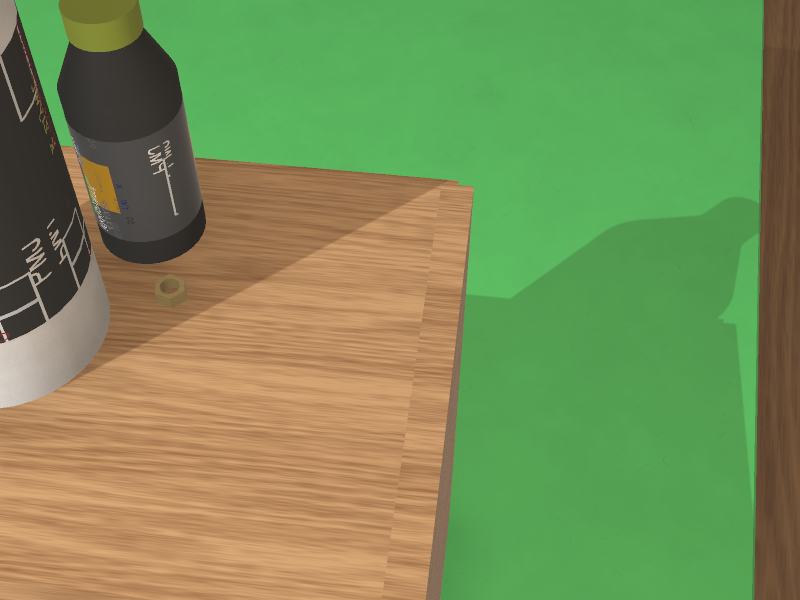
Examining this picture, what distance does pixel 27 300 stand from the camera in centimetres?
41.6

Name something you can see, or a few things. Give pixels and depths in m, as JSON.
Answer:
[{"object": "nut", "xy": [170, 284], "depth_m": 0.491}]

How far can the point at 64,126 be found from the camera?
3.469 feet

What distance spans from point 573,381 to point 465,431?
0.099 meters

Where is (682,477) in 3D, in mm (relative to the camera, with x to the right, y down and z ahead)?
(209, 131, 811)

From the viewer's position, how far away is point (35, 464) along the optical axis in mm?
435

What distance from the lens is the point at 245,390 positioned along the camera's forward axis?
18.03 inches

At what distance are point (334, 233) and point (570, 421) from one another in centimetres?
38.5

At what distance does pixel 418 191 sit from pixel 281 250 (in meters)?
0.075

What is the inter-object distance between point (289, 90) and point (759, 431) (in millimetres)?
883

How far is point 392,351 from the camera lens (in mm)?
471

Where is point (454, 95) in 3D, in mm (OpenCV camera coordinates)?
(54, -203, 1088)

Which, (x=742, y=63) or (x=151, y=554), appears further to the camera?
(x=742, y=63)

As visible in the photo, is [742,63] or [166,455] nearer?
[166,455]

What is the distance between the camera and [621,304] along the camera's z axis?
91.6 centimetres

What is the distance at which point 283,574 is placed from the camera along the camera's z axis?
40.5 centimetres

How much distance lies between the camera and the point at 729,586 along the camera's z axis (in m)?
0.756

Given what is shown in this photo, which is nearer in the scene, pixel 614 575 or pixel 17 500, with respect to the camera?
pixel 17 500
